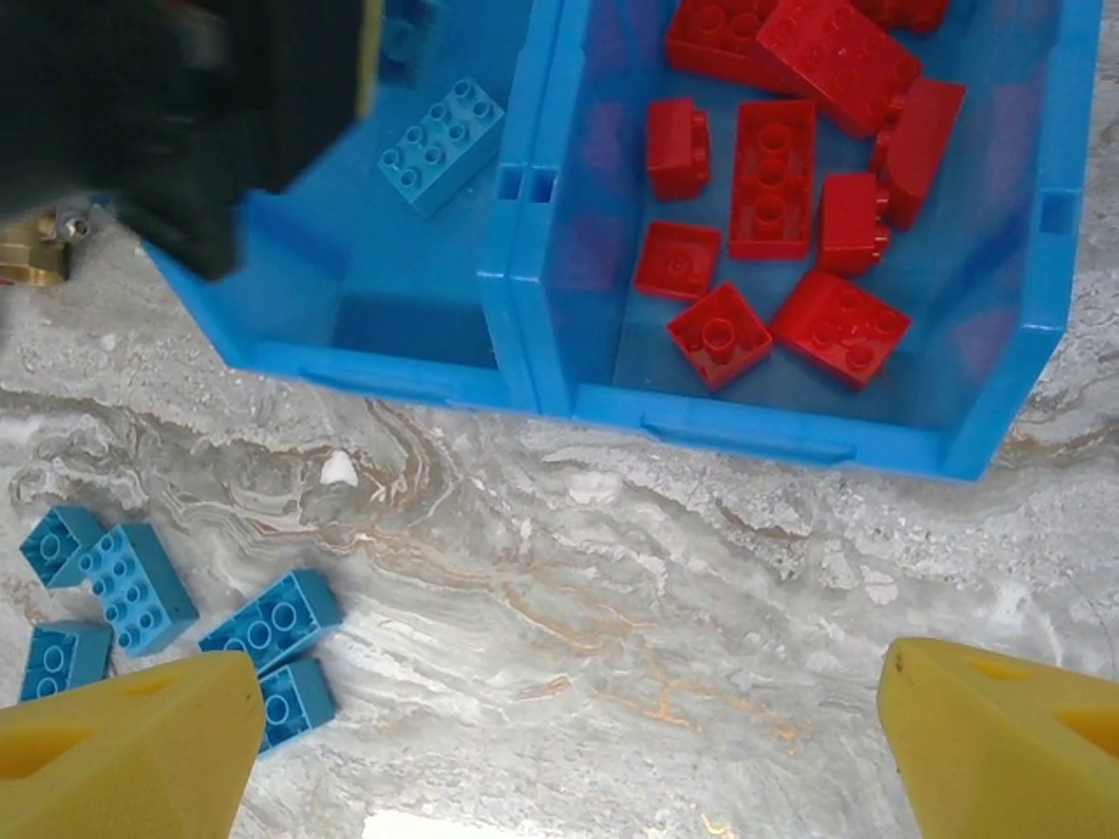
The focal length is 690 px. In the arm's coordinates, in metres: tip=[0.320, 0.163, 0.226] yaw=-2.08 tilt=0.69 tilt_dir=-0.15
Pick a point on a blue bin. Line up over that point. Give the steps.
Blue bin: pixel (495, 305)
Where the gripper would land: (706, 593)
Offset right in the picture ≈ -0.051 m
Offset up in the picture ≈ 0.096 m
Picture right, in the arm's axes = (cos(yaw), sin(yaw)) = (cos(-2.08), sin(-2.08)) = (-0.487, -0.873)
Picture up, in the arm's axes = (-sin(yaw), cos(yaw)) = (0.873, -0.487)
Move = offset right × picture right + offset up × picture up = -0.051 × (-0.487, -0.873) + 0.096 × (0.873, -0.487) = (0.109, -0.002) m
New position = tip + move = (0.320, 0.163) + (0.109, -0.002) = (0.429, 0.161) m
Length of the move = √(0.109² + (-0.002)²) = 0.109 m
Lined up already (within 0.02 m)? 0.109 ≥ 0.02, so no
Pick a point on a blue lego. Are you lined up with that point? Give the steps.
Blue lego: pixel (292, 616)
Where the gripper would land: (706, 593)
Offset right in the picture ≈ -0.195 m
Offset up in the picture ≈ -0.009 m
Picture right, in the arm's axes = (cos(yaw), sin(yaw)) = (cos(-2.08), sin(-2.08)) = (-0.487, -0.873)
Picture up, in the arm's axes = (-sin(yaw), cos(yaw)) = (0.873, -0.487)
Move = offset right × picture right + offset up × picture up = -0.195 × (-0.487, -0.873) + (-0.009) × (0.873, -0.487) = (0.087, 0.175) m
New position = tip + move = (0.320, 0.163) + (0.087, 0.175) = (0.407, 0.338) m
Length of the move = √(0.087² + 0.175²) = 0.195 m
Lined up (within 0.02 m)? 0.195 ≥ 0.02, so no
